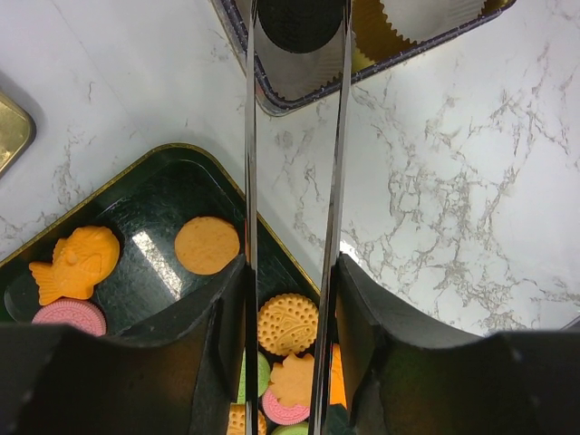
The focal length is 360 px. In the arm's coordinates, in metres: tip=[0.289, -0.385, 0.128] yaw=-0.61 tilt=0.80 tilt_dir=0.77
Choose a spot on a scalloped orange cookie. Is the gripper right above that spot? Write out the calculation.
Scalloped orange cookie: at (288, 316)
Going straight down, the gripper lands at: (267, 233)
Error right in the picture ~ 0.016 m
Error up in the picture ~ -0.063 m
Picture right, in the arm's axes = (cos(yaw), sin(yaw)) = (cos(-0.61), sin(-0.61)) = (0.820, -0.573)
Picture up, in the arm's axes = (-sin(yaw), cos(yaw)) = (0.573, 0.820)
Move = error right * picture right + error up * picture up = 0.016 * (0.820, -0.573) + (-0.063) * (0.573, 0.820) = (-0.023, -0.061) m
Goal = tip + move = (0.289, -0.385) + (-0.023, -0.061) = (0.266, -0.446) m
Length of the move = sqrt((-0.023)**2 + (-0.061)**2) = 0.065 m
Lined up (within 0.02 m)? 0.065 >= 0.02, so no
